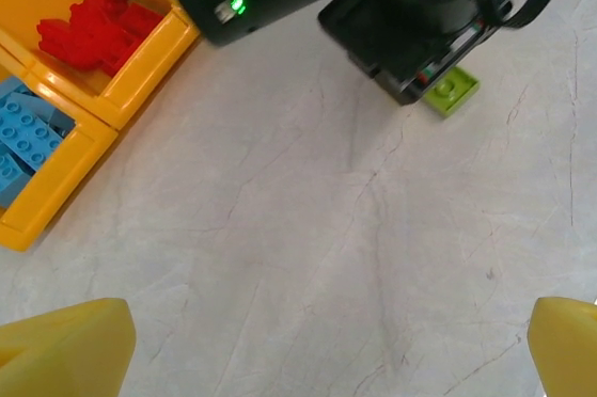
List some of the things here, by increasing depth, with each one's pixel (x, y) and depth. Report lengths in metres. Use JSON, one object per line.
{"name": "blue toy brick", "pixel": [51, 115], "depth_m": 0.359}
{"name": "red toy brick", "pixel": [116, 46], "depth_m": 0.372}
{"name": "red toy brick", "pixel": [140, 20], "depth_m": 0.381}
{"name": "red toy brick", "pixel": [59, 41], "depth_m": 0.389}
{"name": "red toy brick", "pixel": [84, 18], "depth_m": 0.403}

